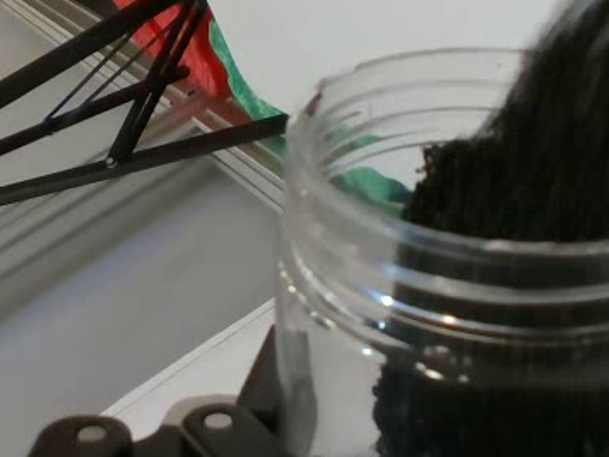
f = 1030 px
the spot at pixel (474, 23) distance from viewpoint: 46.8 cm.
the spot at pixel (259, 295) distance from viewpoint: 94.0 cm.
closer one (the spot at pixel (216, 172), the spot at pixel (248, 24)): The spot at pixel (248, 24).
